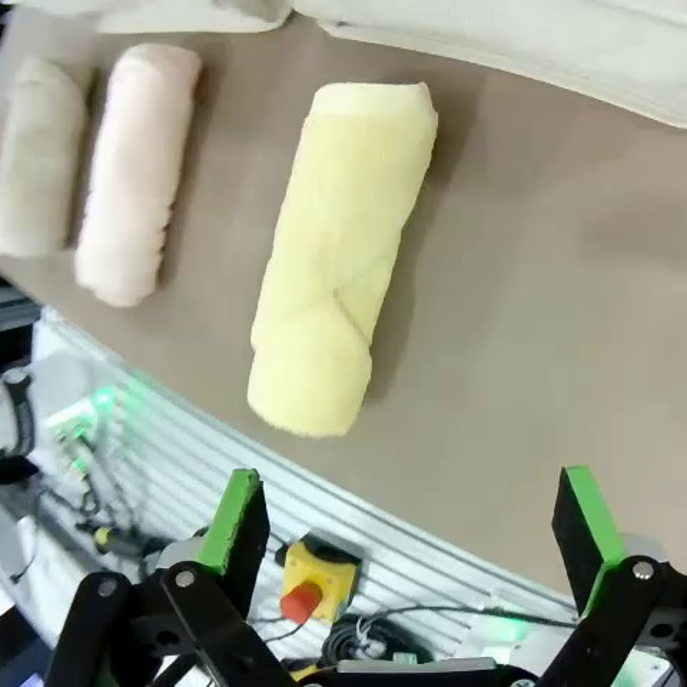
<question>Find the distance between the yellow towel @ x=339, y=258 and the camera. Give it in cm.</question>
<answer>28.6</answer>
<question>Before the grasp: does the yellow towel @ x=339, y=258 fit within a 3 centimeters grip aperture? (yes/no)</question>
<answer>No.</answer>
